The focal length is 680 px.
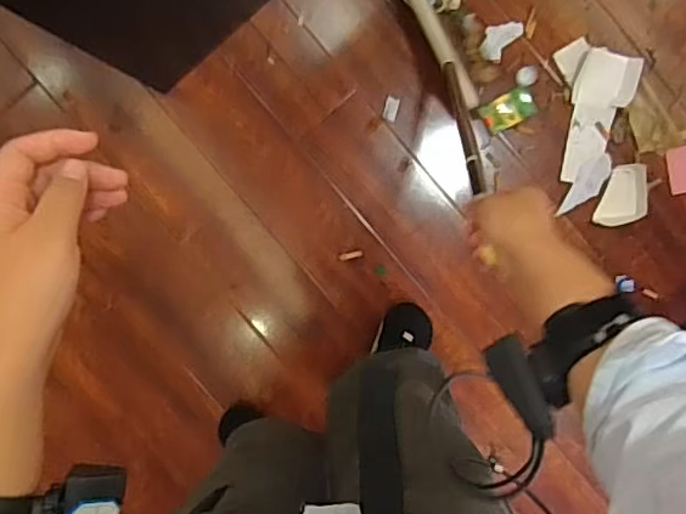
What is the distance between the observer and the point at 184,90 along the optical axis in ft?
3.928

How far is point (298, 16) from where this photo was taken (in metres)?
1.177

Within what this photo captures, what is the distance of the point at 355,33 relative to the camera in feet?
3.880

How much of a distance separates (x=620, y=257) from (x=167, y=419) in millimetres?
855

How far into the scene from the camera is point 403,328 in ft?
3.902

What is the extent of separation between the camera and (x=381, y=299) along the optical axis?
1.211 m

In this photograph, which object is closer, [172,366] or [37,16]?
[37,16]

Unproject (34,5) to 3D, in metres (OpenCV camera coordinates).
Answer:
(-0.457, -0.373, 1.032)

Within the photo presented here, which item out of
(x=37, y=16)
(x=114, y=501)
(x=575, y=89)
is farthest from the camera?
(x=575, y=89)

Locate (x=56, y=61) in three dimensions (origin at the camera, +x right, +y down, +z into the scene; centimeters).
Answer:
(-49.2, -33.7, 119.5)

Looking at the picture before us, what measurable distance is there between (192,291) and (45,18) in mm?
492

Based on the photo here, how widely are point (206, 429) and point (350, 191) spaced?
496mm

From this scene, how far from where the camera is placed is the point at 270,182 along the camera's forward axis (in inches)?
47.77

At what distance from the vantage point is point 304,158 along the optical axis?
1.207m

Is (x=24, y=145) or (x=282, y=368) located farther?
(x=282, y=368)

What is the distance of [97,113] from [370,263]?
542 millimetres

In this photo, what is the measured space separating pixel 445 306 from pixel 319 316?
22.7cm

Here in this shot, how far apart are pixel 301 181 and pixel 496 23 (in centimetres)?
43.3

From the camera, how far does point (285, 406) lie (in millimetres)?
1227

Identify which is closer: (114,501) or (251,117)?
(114,501)

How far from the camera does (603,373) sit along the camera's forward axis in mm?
386

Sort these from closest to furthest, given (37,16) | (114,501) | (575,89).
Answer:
(114,501) < (37,16) < (575,89)

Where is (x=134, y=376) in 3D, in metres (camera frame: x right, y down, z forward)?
(-0.370, 0.212, 1.227)
